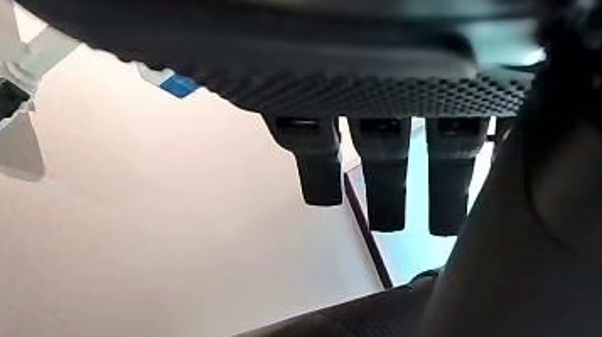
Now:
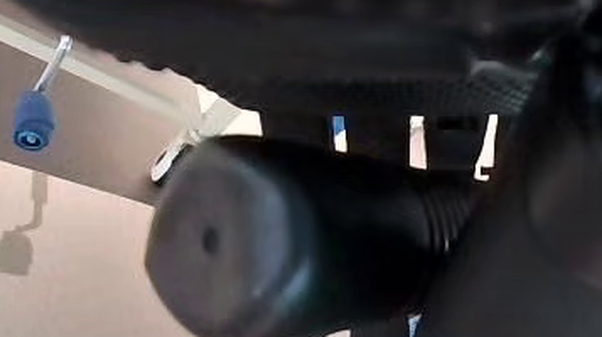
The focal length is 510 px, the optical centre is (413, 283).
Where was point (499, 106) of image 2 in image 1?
on the gripper
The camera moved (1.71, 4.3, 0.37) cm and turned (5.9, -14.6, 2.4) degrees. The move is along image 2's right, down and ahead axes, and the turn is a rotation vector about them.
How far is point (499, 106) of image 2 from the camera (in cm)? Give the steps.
Match in image 1: it moves with the camera, so can't triangulate
Depth ≈ 7.9 cm
